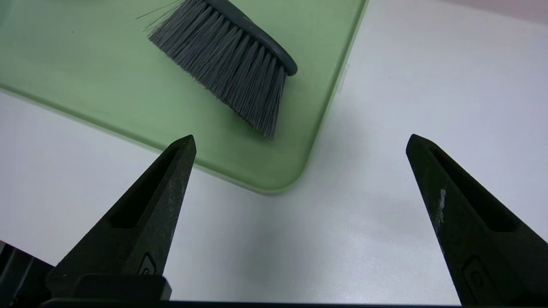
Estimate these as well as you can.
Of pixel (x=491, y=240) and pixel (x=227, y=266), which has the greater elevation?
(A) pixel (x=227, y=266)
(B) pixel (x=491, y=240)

(B) pixel (x=491, y=240)

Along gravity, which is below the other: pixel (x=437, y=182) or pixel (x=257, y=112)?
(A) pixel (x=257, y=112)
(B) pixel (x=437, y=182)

(A) pixel (x=257, y=112)

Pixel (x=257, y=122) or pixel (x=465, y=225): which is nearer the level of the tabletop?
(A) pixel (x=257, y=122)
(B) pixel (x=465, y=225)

(A) pixel (x=257, y=122)

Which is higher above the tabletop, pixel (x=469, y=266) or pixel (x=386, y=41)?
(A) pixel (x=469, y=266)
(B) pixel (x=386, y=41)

(A) pixel (x=469, y=266)

